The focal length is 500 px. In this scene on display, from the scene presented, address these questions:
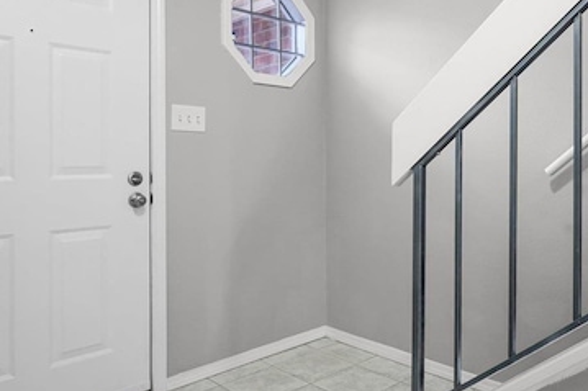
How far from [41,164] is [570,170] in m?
2.12

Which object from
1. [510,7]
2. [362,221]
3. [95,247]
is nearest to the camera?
[510,7]

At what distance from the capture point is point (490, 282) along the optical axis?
221 centimetres

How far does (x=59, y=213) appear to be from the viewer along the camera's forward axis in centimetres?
217

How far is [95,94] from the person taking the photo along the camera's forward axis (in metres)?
2.22

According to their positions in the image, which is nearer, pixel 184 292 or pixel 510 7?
pixel 510 7

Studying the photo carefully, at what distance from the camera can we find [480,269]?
2.25 m

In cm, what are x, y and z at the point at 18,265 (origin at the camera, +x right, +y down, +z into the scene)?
(-105, 27, 209)

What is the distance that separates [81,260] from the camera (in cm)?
223

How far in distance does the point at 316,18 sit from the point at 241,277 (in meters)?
1.57

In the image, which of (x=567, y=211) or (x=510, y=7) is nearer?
(x=510, y=7)

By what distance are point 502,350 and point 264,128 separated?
1659 millimetres

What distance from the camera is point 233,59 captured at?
2619 millimetres

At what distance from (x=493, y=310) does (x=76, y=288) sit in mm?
1826

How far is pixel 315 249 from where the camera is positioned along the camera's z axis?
9.96 ft

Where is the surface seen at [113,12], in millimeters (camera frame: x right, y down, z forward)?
(-763, -796, 2251)

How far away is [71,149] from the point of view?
218cm

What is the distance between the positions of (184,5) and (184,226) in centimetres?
106

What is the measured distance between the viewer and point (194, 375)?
2550mm

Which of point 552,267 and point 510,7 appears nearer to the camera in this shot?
point 510,7

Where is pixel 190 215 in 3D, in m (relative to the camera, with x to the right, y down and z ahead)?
(-0.49, 0.09, 2.53)

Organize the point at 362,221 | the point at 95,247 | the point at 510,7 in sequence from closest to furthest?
1. the point at 510,7
2. the point at 95,247
3. the point at 362,221

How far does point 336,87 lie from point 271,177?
26.7 inches
